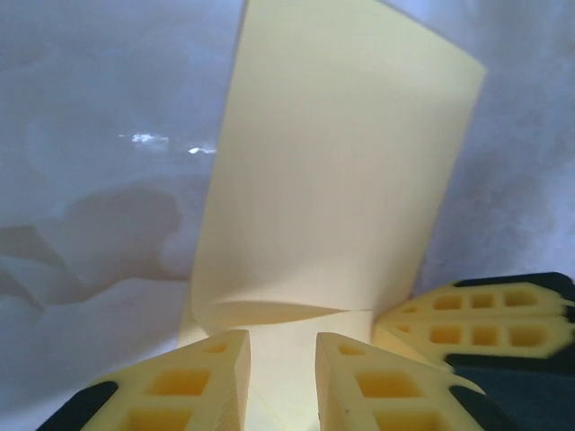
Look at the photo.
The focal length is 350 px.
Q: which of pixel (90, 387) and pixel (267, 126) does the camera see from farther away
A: Pixel (267, 126).
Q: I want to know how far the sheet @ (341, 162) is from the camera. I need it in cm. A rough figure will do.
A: ~11 cm.
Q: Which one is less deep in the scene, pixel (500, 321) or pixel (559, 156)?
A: Pixel (500, 321).
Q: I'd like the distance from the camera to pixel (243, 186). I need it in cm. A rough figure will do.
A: ~10 cm.
